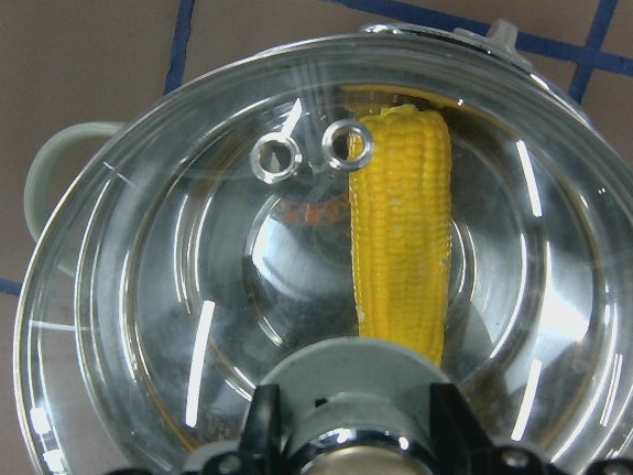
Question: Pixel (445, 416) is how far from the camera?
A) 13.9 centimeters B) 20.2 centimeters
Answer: A

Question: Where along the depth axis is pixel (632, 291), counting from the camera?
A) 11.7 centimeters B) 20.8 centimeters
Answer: B

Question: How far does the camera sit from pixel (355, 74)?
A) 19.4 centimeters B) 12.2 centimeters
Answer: A

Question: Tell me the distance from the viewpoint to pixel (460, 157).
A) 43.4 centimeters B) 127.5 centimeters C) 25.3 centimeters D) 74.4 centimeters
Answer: C

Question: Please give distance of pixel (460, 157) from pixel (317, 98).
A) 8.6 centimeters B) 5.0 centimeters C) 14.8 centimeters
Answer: A

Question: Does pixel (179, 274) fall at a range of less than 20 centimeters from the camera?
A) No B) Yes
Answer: A

